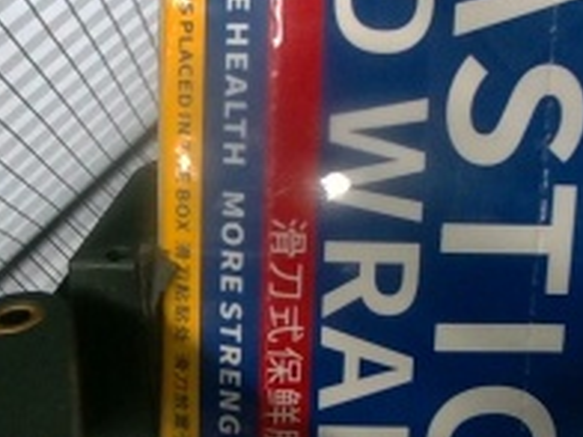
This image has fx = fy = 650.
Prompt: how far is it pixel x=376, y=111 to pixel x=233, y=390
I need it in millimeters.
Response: Best guess: 35 mm.

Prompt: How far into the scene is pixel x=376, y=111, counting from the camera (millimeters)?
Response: It's about 67 mm away.

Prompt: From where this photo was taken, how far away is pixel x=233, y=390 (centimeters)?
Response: About 7.4 cm.

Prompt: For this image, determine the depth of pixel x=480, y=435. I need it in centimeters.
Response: 7.5 cm.

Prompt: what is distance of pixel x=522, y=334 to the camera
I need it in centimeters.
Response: Roughly 7.2 cm.

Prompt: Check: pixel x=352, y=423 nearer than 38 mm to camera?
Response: no

